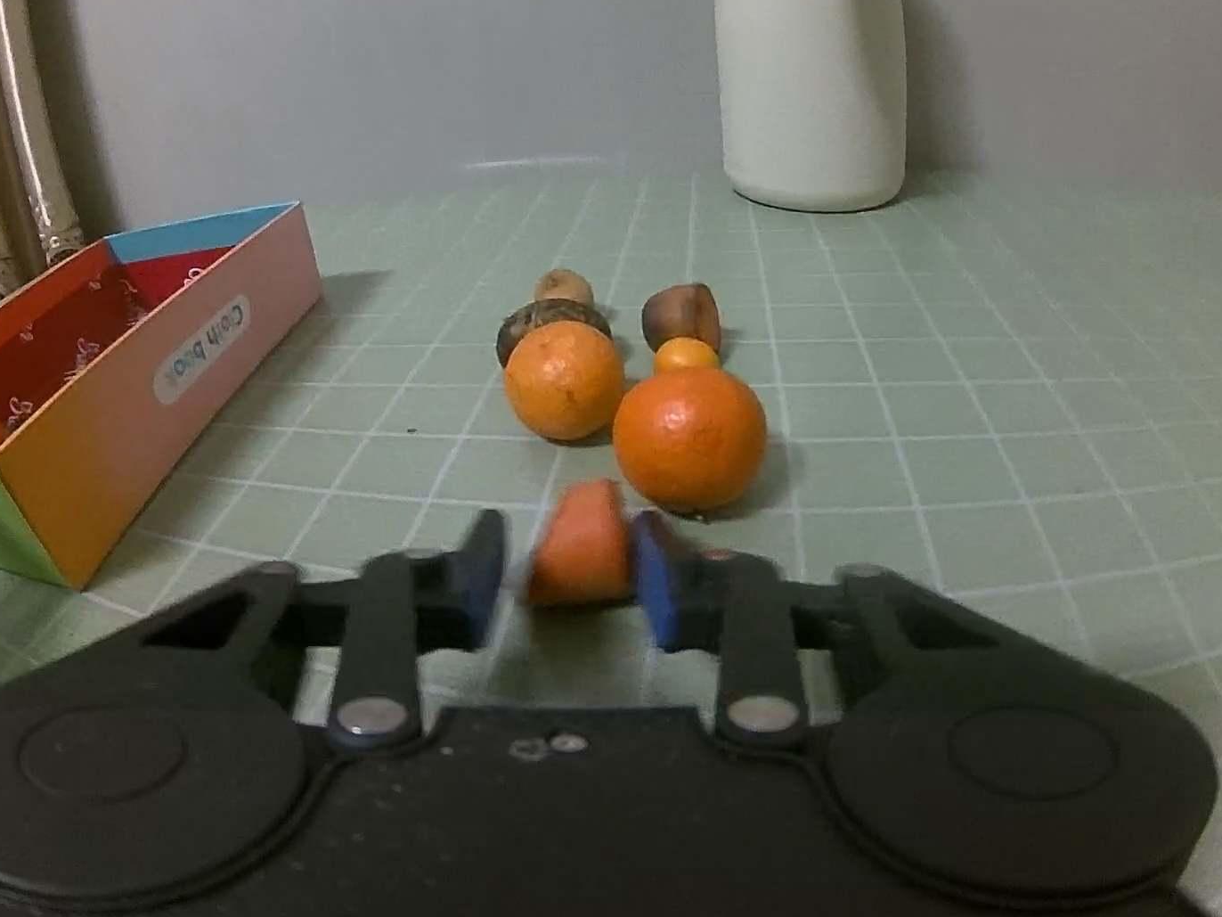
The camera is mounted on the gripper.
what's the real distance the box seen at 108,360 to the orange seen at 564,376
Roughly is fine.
16 centimetres
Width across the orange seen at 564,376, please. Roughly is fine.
4 centimetres
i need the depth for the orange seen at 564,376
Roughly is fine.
20 centimetres
